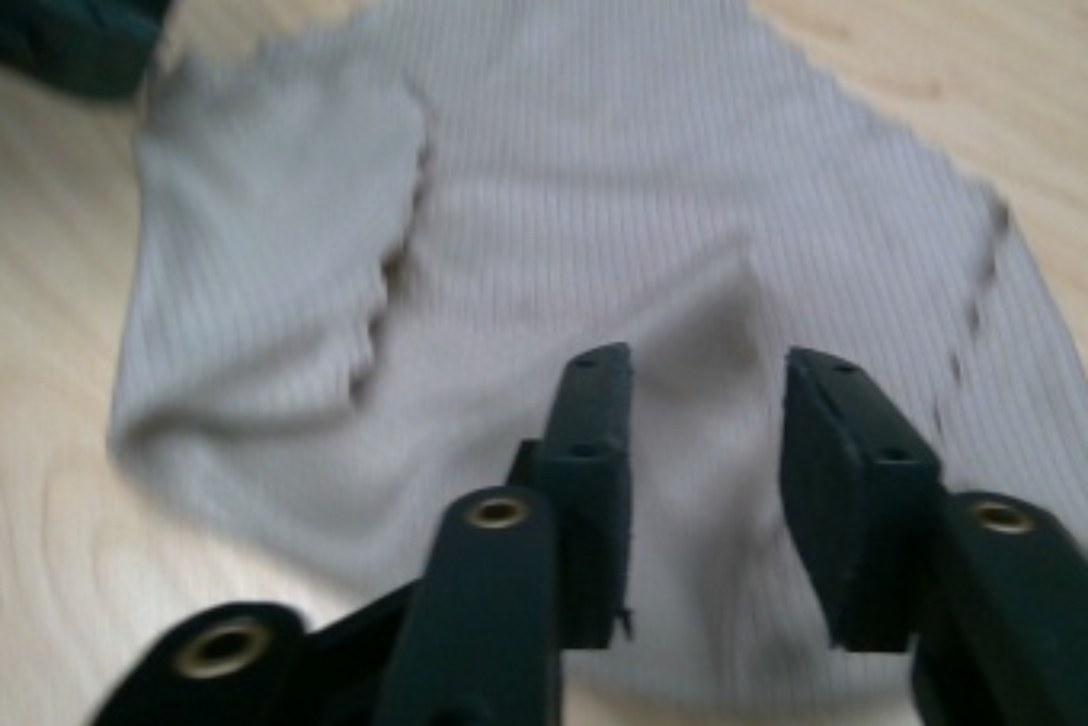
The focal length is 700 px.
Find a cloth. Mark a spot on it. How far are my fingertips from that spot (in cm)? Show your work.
Where the fingertips would meet: pixel (706, 424), depth: about 11.2 cm
Cloth: pixel (484, 183), depth: about 17.9 cm
Forward = object depth - fingertip depth = 17.9 - 11.2 = 6.7 cm
Right of the fingertips: about -5.2 cm
Down from the fingertips: about -5.8 cm
Straight-line distance = sqrt(forward^2 + right^2 + down^2) = sqrt(6.7^2 + (-5.2)^2 + (-5.8)^2) = 10.3 cm
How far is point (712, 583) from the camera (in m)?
0.130
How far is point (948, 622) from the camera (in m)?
0.069
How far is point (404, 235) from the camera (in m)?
0.171
